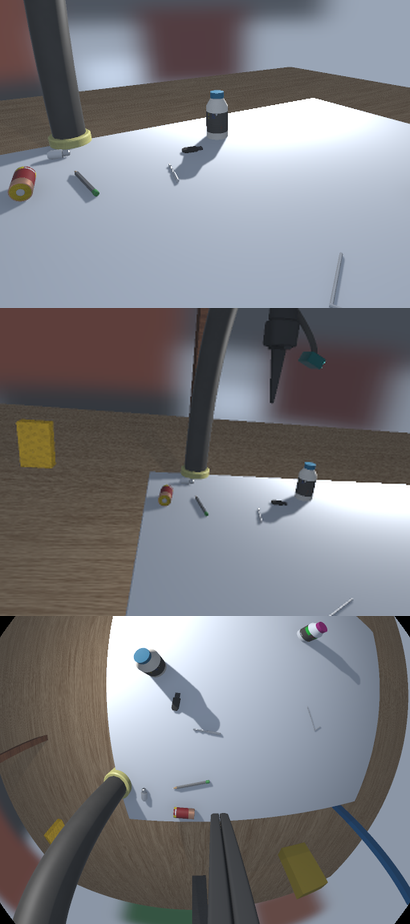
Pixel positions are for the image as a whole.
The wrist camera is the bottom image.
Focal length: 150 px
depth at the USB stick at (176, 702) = 32 cm
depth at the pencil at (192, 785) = 41 cm
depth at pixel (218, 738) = 37 cm
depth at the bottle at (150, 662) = 22 cm
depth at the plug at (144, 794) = 40 cm
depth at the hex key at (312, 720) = 35 cm
